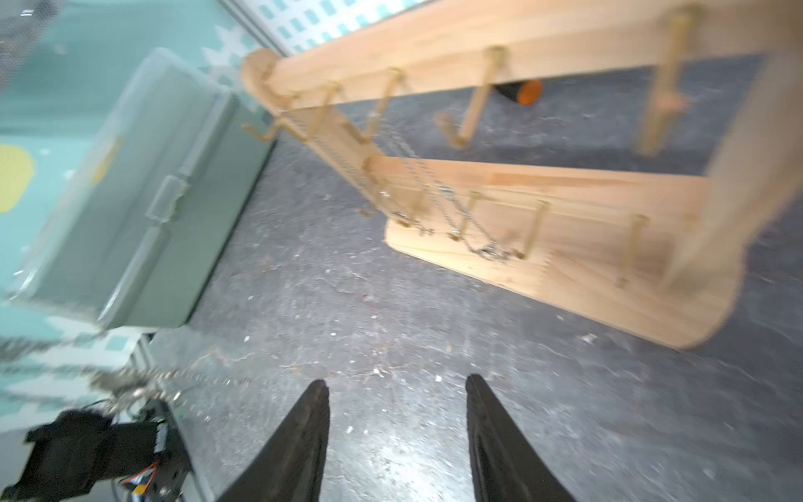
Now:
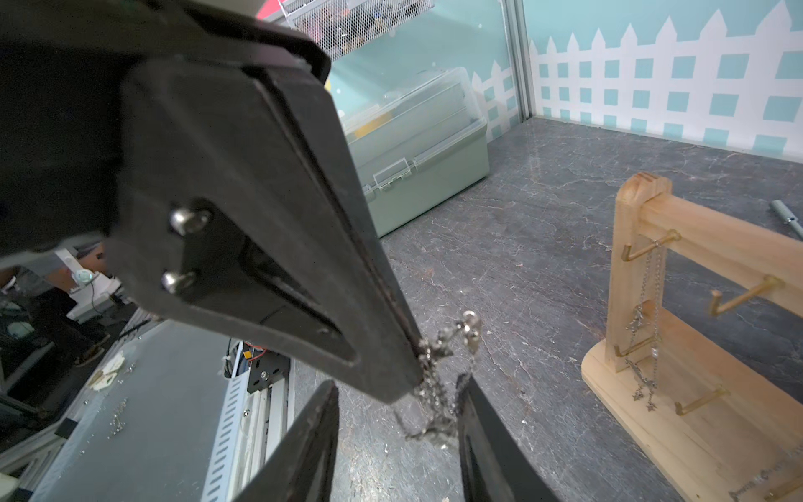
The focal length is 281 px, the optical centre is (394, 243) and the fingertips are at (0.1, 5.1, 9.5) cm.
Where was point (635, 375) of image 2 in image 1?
[404, 219]
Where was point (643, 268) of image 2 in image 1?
[332, 135]
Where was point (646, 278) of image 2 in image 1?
[346, 141]
